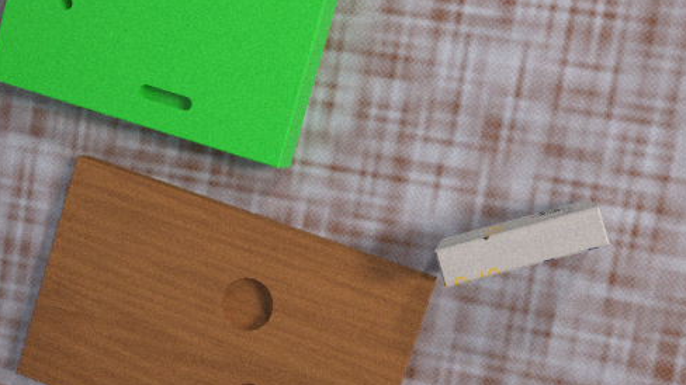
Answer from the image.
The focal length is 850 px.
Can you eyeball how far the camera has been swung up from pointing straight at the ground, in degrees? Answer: 12
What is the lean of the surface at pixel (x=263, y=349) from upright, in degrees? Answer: 90
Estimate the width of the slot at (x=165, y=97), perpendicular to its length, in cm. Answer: 0.6
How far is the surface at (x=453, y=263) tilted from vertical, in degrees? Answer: 90
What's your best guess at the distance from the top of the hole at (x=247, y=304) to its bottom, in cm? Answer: 0.7
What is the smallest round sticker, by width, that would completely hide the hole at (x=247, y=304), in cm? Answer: 2.3
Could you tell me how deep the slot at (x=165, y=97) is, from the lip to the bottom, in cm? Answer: 0.6
